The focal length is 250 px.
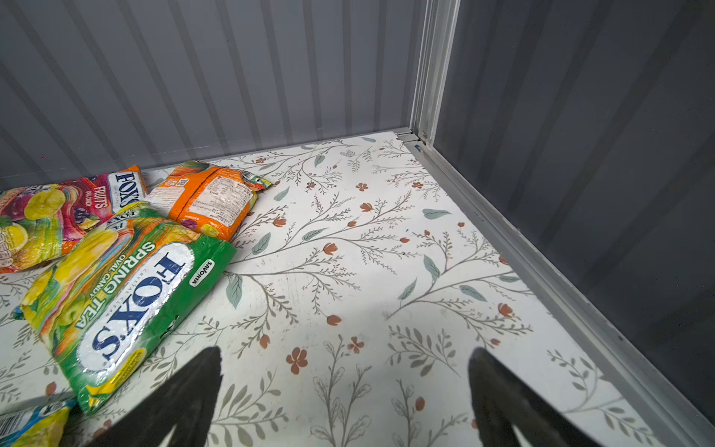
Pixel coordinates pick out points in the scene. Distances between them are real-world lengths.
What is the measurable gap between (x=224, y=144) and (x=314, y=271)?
1.041ft

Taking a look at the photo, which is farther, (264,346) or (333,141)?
(333,141)

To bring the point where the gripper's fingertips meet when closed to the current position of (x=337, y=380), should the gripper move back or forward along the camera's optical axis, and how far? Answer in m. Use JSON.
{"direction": "forward", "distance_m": 0.085}

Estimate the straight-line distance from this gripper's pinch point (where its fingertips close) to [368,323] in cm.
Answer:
12.0

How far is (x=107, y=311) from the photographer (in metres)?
0.190

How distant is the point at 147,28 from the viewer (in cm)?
32.8

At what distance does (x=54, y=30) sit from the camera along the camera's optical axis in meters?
0.308

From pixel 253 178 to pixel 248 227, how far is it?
6.9 centimetres

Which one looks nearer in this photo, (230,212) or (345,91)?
(230,212)

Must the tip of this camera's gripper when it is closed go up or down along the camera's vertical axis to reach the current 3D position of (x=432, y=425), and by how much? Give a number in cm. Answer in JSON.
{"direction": "down", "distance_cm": 7.4}

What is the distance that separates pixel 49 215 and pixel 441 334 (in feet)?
1.395

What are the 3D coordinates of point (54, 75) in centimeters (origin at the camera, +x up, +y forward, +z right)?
(17.9, 33.4, -38.7)

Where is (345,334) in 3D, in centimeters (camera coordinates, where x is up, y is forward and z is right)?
(-8.9, 20.3, 0.1)

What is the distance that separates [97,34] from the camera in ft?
1.048

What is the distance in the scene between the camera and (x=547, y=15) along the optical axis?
0.811ft

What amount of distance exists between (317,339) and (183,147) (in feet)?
1.307

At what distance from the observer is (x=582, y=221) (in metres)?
0.250

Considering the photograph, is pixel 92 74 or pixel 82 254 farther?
pixel 92 74

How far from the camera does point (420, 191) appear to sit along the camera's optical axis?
32.7 centimetres

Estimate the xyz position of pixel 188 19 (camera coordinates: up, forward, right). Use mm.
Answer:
(246, 332, -205)

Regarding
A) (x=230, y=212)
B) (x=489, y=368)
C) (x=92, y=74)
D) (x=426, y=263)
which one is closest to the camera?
(x=489, y=368)

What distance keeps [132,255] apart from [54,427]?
0.108 m

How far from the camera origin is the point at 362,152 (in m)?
0.406

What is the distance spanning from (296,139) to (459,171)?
11.71 inches

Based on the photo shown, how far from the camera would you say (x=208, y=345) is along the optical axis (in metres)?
0.203

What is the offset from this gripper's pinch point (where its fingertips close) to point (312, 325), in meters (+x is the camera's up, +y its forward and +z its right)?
(-0.034, 0.115, -0.026)

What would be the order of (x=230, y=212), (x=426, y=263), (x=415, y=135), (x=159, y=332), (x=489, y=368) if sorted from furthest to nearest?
(x=415, y=135)
(x=230, y=212)
(x=426, y=263)
(x=159, y=332)
(x=489, y=368)
